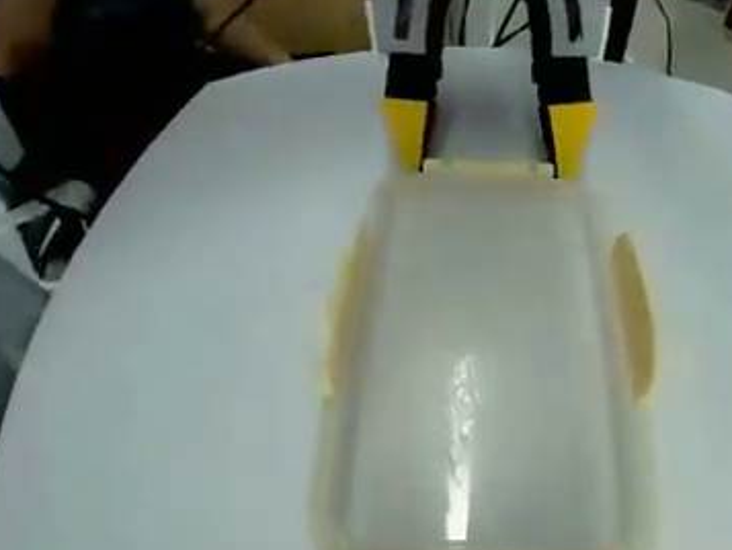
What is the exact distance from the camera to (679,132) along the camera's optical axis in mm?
239

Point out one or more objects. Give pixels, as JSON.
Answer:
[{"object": "seated person", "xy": [117, 37]}]

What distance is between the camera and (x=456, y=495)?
114 millimetres

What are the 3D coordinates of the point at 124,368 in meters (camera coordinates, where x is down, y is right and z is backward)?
(0.037, -0.121, -0.186)

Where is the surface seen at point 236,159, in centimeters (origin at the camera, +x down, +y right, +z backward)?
(-8.1, -9.0, -27.9)

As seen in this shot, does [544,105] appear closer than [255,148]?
Yes

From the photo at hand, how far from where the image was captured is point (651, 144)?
0.229m

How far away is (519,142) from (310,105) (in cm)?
15.9

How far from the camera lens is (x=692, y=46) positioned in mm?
2387

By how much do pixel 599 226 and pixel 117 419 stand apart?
0.242 m

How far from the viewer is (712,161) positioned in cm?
21.5

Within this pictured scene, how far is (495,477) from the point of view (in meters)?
0.116

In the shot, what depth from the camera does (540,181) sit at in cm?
20.2

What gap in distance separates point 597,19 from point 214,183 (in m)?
0.230

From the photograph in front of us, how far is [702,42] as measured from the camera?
2.480 m

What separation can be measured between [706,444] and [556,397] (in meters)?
0.063

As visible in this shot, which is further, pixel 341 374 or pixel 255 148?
pixel 255 148

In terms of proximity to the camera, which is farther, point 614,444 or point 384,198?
point 384,198
